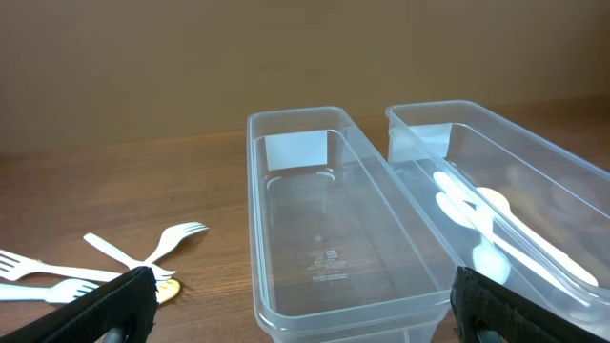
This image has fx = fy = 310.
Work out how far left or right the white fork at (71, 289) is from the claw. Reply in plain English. 221 mm left to line up with the white fork at (71, 289).
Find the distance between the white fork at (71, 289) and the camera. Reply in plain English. I'd estimate 289 mm.
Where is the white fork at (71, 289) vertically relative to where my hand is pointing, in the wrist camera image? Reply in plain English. Approximately 154 mm down.
